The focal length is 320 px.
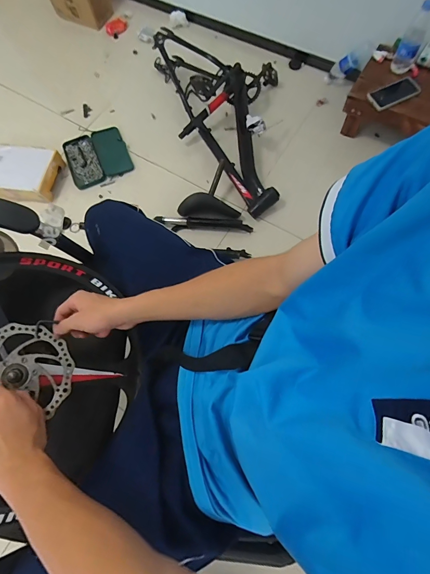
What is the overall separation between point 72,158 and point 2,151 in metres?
0.249

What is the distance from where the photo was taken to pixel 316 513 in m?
0.264

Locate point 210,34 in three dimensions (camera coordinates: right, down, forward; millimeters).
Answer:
(-20, -1181, 1460)

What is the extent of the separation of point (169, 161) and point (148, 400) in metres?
1.033

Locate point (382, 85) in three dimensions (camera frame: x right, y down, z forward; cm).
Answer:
(60.9, -73.2, 113.2)

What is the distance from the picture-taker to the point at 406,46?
3.490 ft

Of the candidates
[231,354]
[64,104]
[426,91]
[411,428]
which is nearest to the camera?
[411,428]

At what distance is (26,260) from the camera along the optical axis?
22.02 inches

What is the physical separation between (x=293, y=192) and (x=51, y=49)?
53.27 inches

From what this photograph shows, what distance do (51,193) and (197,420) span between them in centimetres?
114.4

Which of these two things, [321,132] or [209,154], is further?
[321,132]

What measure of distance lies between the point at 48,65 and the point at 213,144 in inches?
37.09

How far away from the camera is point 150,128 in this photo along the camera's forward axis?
4.414 feet

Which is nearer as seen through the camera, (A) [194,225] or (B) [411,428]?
(B) [411,428]

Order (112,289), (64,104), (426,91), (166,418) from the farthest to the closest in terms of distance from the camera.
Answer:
(64,104) → (426,91) → (112,289) → (166,418)

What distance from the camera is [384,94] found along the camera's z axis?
1154 millimetres

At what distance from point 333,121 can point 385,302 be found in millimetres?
1429

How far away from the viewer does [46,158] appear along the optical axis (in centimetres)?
122.5

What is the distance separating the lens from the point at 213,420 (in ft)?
1.284

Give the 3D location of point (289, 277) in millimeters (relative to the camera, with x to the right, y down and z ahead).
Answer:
(90, -12, 386)

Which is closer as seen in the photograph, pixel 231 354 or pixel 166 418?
pixel 231 354

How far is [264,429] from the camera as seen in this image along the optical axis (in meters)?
0.324

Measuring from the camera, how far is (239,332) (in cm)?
42.8
